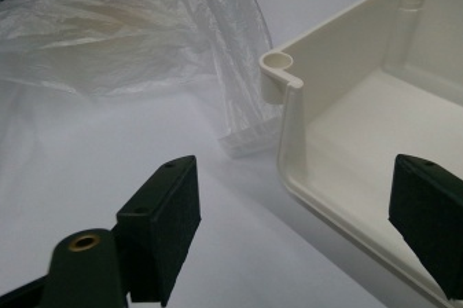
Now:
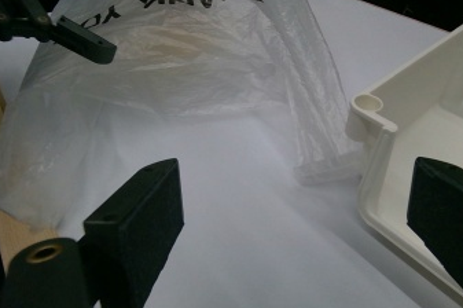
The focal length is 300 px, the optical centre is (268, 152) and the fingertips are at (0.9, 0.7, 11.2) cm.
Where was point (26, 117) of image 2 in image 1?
out of view
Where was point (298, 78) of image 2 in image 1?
[224, 46]
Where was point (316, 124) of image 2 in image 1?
[241, 92]
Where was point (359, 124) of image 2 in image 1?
[271, 85]
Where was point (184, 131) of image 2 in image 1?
[113, 111]
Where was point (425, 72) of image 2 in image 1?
[353, 31]
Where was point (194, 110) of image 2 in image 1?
[123, 88]
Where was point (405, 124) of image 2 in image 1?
[343, 89]
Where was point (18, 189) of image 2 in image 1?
out of view
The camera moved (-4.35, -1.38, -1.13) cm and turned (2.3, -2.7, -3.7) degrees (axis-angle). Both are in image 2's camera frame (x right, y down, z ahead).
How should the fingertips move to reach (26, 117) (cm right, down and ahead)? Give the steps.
Match in image 1: out of view, so can't triangulate
Estimated depth: about 24.3 cm
Right of the camera: about -19.8 cm
Down from the camera: about -2.9 cm
Offset = (right, down, depth) - fingertips = (-19.8, -2.9, 24.3) - (0.9, 0.7, 11.2) = (-20.7, -3.6, 13.1) cm
If I closed now, would that point be between the fingertips? no
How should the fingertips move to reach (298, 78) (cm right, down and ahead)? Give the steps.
Match in image 1: (224, 46)
Lens distortion: small
Without the rotation = (224, 46) rotated by (-2.3, 2.7, 3.7) degrees = (245, 58)
Parallax in x = 245 - 298 = -53 px
Pixels from centre = 245 - 268 = -23 px
Depth = (focal length * move right - pixels from centre * move ahead) / parallax = (300 * (-4.35) - (-23) * (-1.13)) / (-53) = (-1305 - 25.99) / (-53) = -1330.99 / (-53) = 25.1 cm
Right of the camera = (x - centre x) * depth / focal length = (298 - 268) * 25.1 / 300 = 2.5 cm
Down from the camera = (y - centre y) * depth / focal length = (78 - 152) * 25.1 / 300 = -6.2 cm
Offset = (right, down, depth) - fingertips = (2.5, -6.2, 25.1) - (0.9, 0.7, 11.2) = (1.6, -6.9, 13.9) cm
If I closed now, would that point be between the fingertips? no
